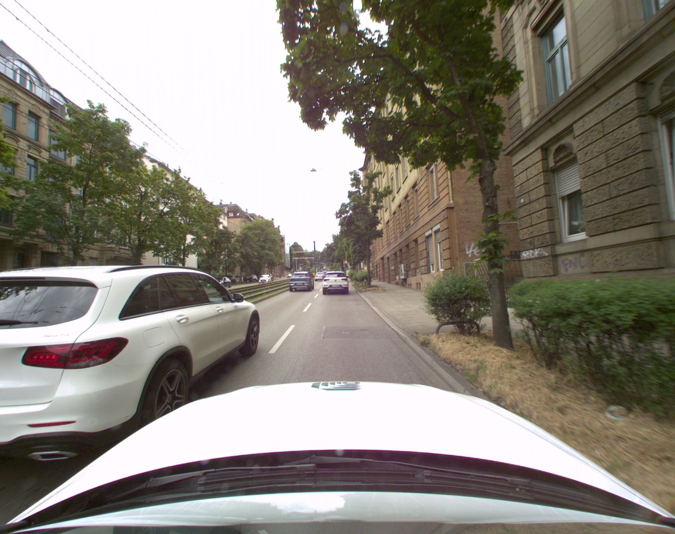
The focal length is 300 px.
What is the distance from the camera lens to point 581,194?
6318 mm

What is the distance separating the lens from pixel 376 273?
37717 millimetres

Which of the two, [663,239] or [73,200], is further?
[73,200]

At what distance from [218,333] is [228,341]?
0.45 metres

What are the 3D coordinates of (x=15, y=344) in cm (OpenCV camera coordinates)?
(-179, 43, 162)

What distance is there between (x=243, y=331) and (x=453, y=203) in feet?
35.2

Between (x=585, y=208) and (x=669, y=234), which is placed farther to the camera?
(x=585, y=208)

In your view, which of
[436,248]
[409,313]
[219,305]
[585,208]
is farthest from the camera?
[436,248]

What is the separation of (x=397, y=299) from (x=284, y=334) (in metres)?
7.88

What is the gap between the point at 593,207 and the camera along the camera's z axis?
608 cm

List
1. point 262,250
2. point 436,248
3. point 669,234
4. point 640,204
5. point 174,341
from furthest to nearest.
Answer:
1. point 262,250
2. point 436,248
3. point 640,204
4. point 669,234
5. point 174,341

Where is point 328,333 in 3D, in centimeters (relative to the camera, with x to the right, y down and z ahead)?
(-24, 163, 739)

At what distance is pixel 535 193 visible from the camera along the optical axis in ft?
25.3

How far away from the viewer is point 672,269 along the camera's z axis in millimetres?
4712

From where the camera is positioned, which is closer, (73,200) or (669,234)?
(669,234)

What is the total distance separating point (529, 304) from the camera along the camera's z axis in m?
3.08

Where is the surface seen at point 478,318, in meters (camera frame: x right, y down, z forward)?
(2.62, 0.94, 5.58)

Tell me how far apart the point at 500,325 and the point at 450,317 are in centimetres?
139

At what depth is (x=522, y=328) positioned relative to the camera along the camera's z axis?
3845 millimetres

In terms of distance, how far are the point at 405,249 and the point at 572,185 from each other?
14.7 metres

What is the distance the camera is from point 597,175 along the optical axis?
5939 mm

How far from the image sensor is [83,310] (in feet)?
6.98

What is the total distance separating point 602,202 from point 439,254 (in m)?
9.31
